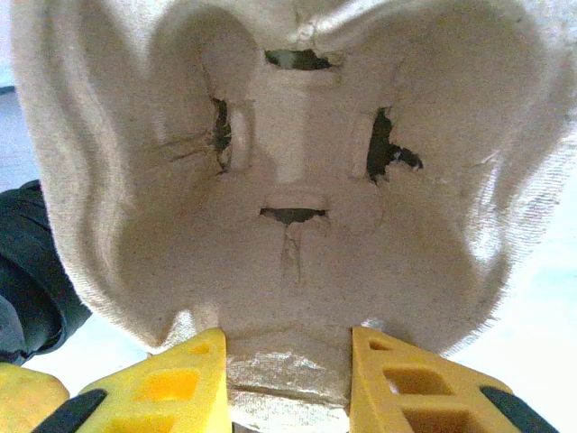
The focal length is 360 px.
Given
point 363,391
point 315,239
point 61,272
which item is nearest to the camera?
point 363,391

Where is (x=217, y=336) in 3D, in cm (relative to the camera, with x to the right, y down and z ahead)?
(-1.6, 2.9, 8.5)

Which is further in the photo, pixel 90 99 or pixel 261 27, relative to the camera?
pixel 261 27

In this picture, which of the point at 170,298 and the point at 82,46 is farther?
the point at 170,298

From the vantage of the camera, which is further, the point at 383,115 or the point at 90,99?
the point at 383,115

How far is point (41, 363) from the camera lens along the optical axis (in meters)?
0.305

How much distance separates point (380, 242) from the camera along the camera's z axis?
105mm

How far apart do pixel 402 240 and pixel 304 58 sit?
5.8cm

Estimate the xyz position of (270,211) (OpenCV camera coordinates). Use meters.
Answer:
(-0.005, -0.002, 0.116)

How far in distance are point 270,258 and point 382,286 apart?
0.032 meters

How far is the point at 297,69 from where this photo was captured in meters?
0.101

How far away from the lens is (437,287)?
0.086 metres

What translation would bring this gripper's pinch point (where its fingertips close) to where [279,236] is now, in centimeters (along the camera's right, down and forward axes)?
(-0.3, -2.9, 1.7)

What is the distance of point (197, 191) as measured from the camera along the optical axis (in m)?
0.107

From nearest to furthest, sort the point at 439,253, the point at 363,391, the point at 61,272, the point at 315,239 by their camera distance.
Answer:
the point at 363,391
the point at 439,253
the point at 315,239
the point at 61,272

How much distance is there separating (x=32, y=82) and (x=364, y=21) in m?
0.069

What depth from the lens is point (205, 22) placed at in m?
0.087

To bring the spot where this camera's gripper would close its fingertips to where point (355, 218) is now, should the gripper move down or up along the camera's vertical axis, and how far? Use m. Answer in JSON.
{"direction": "up", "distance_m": 0.035}

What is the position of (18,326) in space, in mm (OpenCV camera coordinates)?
(-131, 53, 173)

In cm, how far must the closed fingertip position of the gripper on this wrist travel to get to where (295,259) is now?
2.5

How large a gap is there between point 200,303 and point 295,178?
0.049 meters

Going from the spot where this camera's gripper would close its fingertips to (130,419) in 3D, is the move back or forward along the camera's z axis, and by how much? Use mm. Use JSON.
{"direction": "back", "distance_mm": 34}

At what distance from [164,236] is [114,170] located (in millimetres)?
26

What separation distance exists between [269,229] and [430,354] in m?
0.057

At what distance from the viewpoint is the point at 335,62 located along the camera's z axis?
0.099 meters

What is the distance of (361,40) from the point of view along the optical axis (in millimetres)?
89

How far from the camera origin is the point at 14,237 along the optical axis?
0.180 meters
